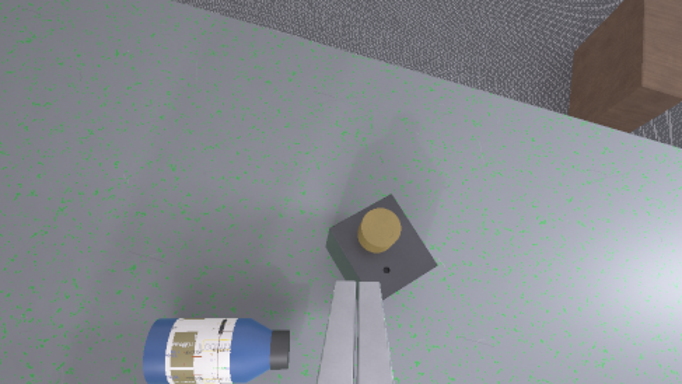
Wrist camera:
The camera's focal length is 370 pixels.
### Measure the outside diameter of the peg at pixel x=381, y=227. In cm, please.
approx. 2.8 cm

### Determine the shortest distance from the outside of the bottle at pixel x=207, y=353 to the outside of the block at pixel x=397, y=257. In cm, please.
approx. 6.3 cm

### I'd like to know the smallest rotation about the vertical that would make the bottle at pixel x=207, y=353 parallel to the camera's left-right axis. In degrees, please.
approx. 0°

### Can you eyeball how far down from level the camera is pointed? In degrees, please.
approx. 69°

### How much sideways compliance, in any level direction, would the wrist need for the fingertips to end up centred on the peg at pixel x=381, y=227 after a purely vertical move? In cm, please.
approx. 6.5 cm

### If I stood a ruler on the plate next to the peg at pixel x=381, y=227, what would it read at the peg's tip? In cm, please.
approx. 2.1 cm

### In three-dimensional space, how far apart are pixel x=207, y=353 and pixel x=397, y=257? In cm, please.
approx. 15.3 cm

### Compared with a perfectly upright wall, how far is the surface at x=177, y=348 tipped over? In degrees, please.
approx. 83°

